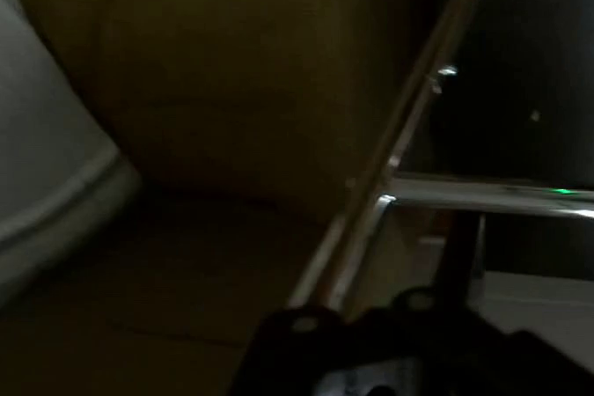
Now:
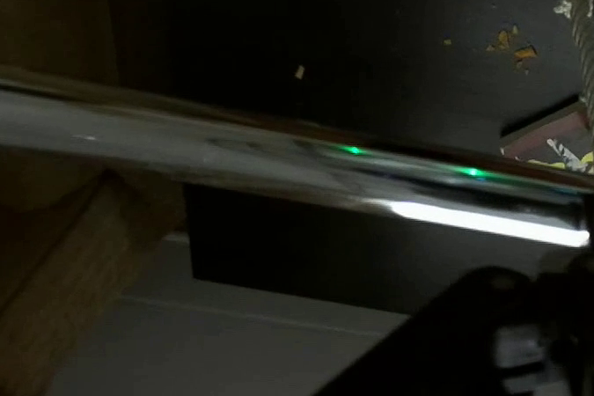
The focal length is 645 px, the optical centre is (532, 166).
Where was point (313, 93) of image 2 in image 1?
[542, 128]
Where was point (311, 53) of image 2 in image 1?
[543, 100]
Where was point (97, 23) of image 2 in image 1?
[383, 95]
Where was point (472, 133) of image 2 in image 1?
out of view
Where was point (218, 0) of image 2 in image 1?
[476, 74]
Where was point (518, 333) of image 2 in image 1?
on the gripper
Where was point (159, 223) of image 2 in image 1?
[420, 230]
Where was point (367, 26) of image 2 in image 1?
[580, 77]
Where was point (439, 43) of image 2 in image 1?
out of view
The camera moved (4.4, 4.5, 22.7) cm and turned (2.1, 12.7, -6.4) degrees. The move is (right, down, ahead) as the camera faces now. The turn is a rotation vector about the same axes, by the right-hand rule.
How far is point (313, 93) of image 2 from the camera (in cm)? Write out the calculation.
Match in image 1: (542, 128)
Lens distortion: small
Without the rotation = (542, 128) rotated by (-2.1, -12.7, 6.4) degrees = (400, 144)
Shift in x = 400 - 313 = 87 px
Pixels from centre = 400 - 532 = -132 px
Depth = (focal length × move right - pixels from centre × move ahead) / shift = (645 × 4.4 - (-132) × 22.7) / 87 = (2838 - (-2996.4)) / 87 = 5834.4 / 87 = 67.1 cm
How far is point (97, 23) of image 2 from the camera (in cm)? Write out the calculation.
Match in image 1: (383, 95)
Lens distortion: small
Without the rotation = (383, 95) rotated by (-2.1, -12.7, 6.4) degrees = (231, 88)
Shift in x = 231 - 97 = 134 px
Pixels from centre = 231 - 532 = -301 px
Depth = (focal length × move right - pixels from centre × move ahead) / shift = (645 × 4.4 - (-301) × 22.7) / 134 = (2838 - (-6832.7)) / 134 = 9670.7 / 134 = 72.2 cm
